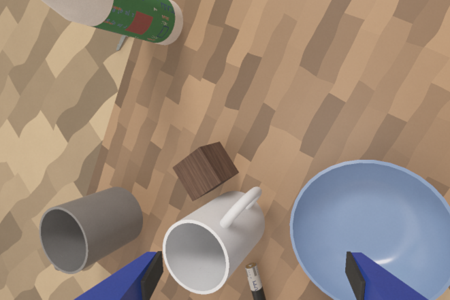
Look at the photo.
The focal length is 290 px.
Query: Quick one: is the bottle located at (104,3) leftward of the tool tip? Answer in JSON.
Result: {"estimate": true}
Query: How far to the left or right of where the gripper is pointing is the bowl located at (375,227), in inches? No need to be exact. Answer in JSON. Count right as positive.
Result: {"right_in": 5}
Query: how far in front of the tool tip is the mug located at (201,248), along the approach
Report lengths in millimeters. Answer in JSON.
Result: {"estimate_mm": 169}
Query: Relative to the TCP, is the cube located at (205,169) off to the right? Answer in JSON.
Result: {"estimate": false}
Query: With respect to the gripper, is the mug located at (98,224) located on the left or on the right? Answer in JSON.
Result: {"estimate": "left"}
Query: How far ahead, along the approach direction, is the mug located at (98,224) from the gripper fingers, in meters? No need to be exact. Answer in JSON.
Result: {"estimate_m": 0.19}
